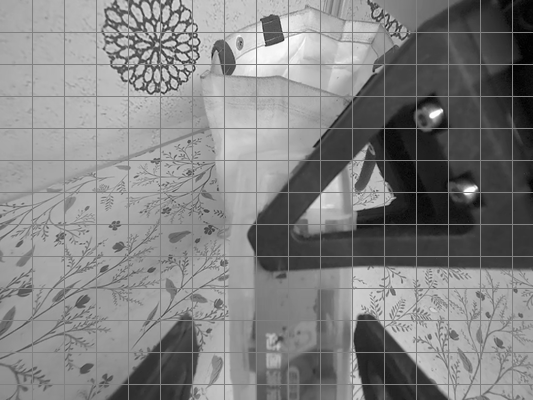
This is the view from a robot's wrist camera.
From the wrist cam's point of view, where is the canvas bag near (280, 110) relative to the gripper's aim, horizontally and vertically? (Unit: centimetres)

left: 0.4 and up: 3.9

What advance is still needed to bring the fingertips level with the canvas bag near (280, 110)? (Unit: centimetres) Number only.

17.5

